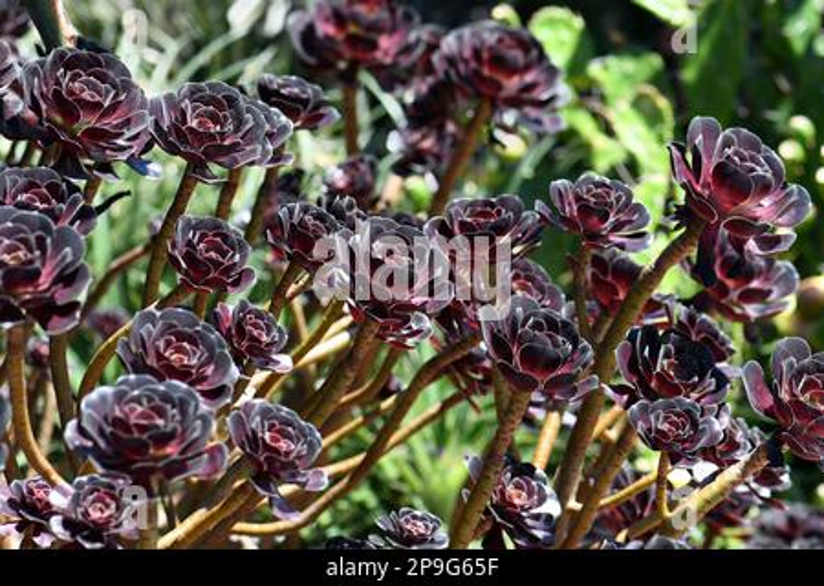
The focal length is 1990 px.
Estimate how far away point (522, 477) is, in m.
2.03
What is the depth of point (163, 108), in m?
1.99
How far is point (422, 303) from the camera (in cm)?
190.2
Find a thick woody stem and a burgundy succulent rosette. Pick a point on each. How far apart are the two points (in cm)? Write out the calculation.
Thick woody stem: at (607, 356), depth ≈ 207.5 cm
Burgundy succulent rosette: at (147, 431), depth ≈ 168.9 cm
Difference across the image ≈ 43.2 cm
Depth difference = 207.5 - 168.9 = 38.6 cm
Total distance = √(difference across the image² + depth difference²) = √(43.2² + 38.6²) = 57.9 cm
